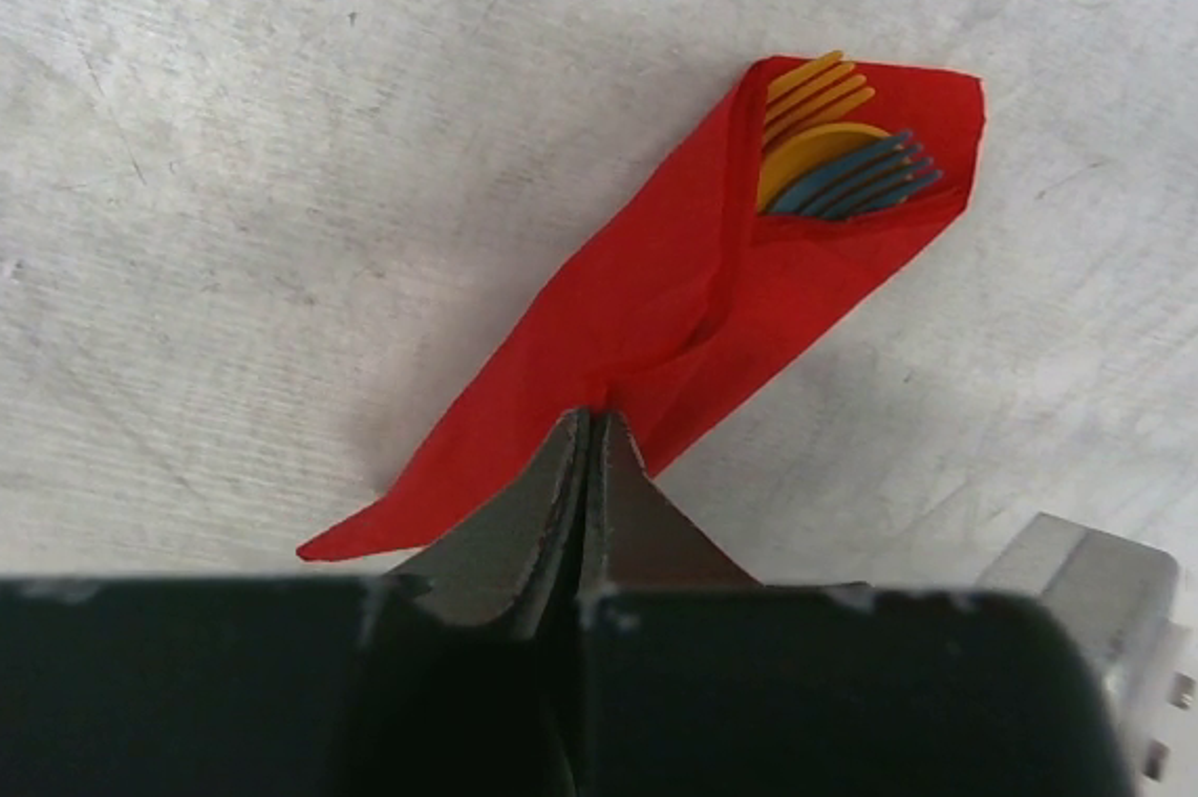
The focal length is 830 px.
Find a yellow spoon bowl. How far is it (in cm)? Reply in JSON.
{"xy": [833, 141], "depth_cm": 21.9}
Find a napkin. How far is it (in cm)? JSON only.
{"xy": [689, 300], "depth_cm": 21.8}
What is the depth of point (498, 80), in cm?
20.9
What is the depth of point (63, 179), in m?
0.200
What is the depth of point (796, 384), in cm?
26.1
